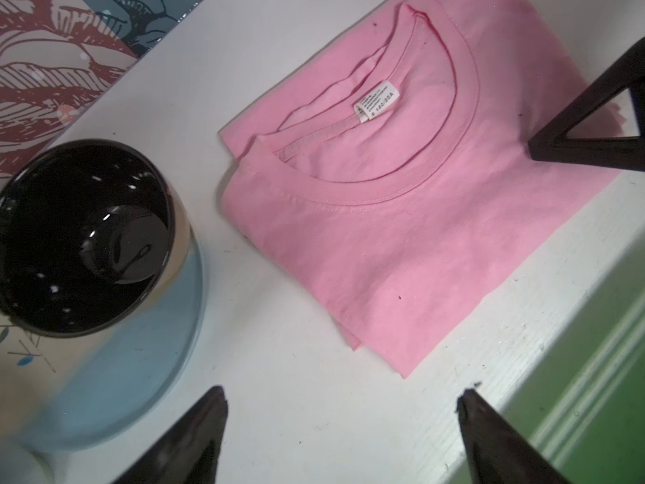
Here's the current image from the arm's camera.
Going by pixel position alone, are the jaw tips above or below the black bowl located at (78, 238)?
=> below
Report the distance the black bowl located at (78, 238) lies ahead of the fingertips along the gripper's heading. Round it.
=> 0.11 m
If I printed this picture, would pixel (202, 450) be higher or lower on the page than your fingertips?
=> lower
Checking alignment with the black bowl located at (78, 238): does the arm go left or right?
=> left
